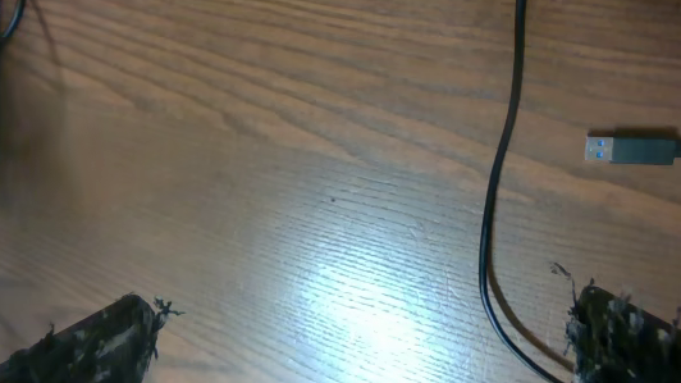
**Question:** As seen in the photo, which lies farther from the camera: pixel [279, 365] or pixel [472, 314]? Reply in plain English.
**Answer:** Pixel [279, 365] is farther.

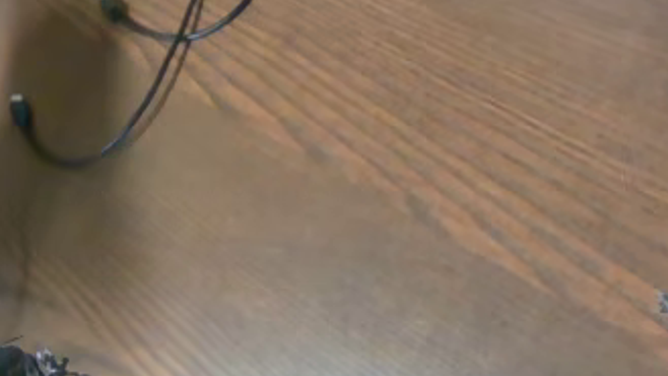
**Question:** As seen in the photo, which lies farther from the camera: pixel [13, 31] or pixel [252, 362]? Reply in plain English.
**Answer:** Pixel [13, 31] is farther.

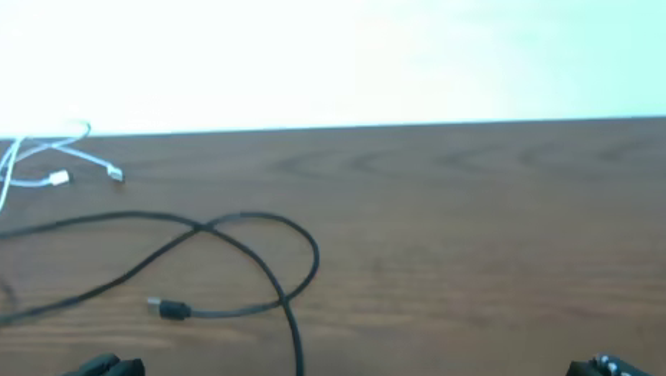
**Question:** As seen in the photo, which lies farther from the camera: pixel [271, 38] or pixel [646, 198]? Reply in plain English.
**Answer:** Pixel [271, 38] is farther.

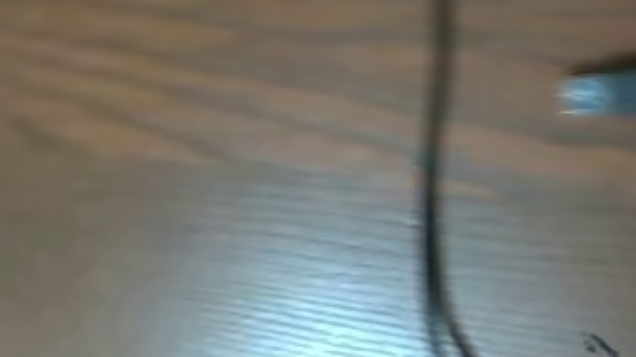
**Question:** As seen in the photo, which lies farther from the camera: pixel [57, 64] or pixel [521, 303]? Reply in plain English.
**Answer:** Pixel [57, 64] is farther.

